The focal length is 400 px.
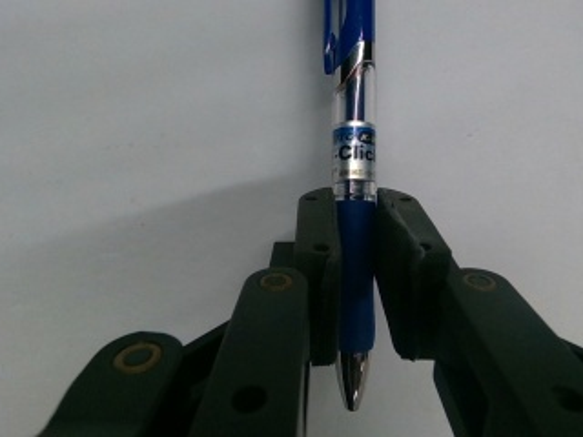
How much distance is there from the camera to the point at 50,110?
0.357 ft

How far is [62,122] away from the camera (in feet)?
0.359

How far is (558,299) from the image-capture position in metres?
0.130

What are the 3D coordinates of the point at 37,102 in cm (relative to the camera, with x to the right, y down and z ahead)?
(-6.6, -3.0, 10.9)

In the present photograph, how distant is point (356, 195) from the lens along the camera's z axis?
9.7 cm

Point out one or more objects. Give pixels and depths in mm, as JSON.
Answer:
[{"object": "blue pen", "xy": [354, 172], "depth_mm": 97}, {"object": "white table", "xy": [106, 117], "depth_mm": 111}]

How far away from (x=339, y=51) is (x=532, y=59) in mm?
80

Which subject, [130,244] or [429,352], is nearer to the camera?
[429,352]

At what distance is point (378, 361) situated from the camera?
121mm

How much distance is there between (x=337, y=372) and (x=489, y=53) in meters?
0.113

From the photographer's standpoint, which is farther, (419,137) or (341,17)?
(419,137)

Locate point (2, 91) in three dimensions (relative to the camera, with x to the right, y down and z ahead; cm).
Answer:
(-7.4, -3.3, 10.8)

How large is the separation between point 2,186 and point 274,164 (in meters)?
0.070

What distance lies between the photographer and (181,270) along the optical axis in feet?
0.371

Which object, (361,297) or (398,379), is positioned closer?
(361,297)

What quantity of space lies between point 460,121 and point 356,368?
84 mm

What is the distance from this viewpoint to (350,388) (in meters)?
0.099

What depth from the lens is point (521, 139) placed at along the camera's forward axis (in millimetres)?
128
